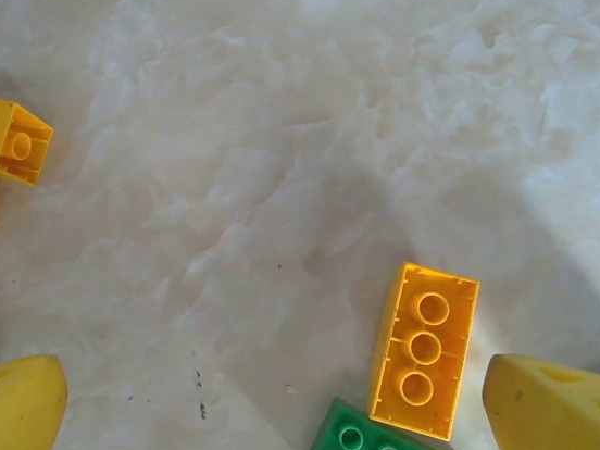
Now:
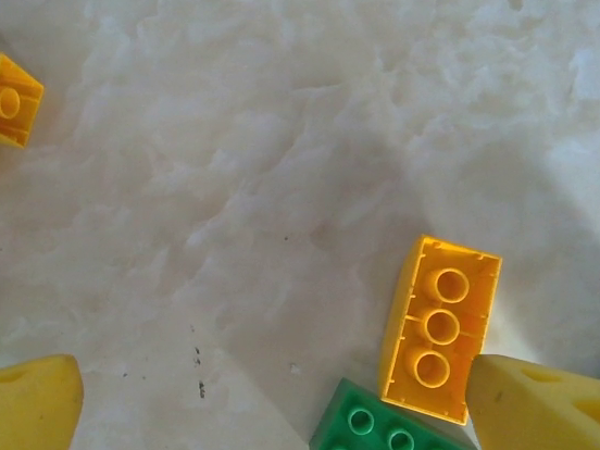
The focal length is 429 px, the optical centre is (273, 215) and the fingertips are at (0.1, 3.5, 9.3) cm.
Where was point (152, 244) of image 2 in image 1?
[154, 274]
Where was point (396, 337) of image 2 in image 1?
[382, 358]
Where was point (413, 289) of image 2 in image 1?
[397, 313]
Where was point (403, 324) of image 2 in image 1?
[389, 346]
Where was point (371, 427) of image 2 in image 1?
[360, 444]
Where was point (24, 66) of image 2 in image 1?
[35, 111]
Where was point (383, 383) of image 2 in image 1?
[371, 402]
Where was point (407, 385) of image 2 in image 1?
[393, 403]
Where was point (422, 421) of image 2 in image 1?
[408, 437]
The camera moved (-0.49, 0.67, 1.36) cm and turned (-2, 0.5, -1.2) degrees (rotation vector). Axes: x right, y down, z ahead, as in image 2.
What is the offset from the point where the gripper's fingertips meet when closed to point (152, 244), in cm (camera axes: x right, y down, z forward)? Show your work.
Same point in image 1: (154, 274)
Lens distortion: small
With the camera's turn undone = (154, 274) rotated by (2, -0.5, 1.2) degrees = (149, 256)
Disparity in y = 256 - 244 = 12 px
Pixels from centre = 256 - 215 = 41 px
Depth = (focal length × move down - pixels from centre × move ahead) / disparity = (429 × 0.67 - 41 × 1.36) / 12 = (287.43 - 55.76) / 12 = 231.67 / 12 = 19.3 cm
Right of the camera = (x - centre x) × depth / focal length = (152 - 273) × 19.3 / 429 = -5.4 cm
Down from the camera = (y - centre y) × depth / focal length = (244 - 215) × 19.3 / 429 = 1.3 cm
Offset = (right, down, depth) - fingertips = (-5.4, 1.3, 19.3) - (0.1, 3.5, 9.3) = (-5.5, -2.2, 10.0) cm
Would the fingertips close on that exact spot? no
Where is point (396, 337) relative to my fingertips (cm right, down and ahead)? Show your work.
Same point in image 1: (382, 358)
Lens distortion: small
With the camera's turn undone = (382, 358) rotated by (2, -0.5, 1.2) degrees = (374, 343)
Disparity in x = 374 - 396 = -22 px
Pixels from centre = 374 - 273 = 101 px
Depth = (focal length × move right - pixels from centre × move ahead) / disparity = (429 × (-0.49) - 101 × 1.36) / (-22) = (-210.21 - 137.36) / (-22) = -347.57 / (-22) = 15.8 cm
Right of the camera = (x - centre x) × depth / focal length = (396 - 273) × 15.8 / 429 = 4.5 cm
Down from the camera = (y - centre y) × depth / focal length = (337 - 215) × 15.8 / 429 = 4.5 cm
Offset = (right, down, depth) - fingertips = (4.5, 4.5, 15.8) - (0.1, 3.5, 9.3) = (4.4, 1.0, 6.5) cm
Would the fingertips close on that exact spot? no
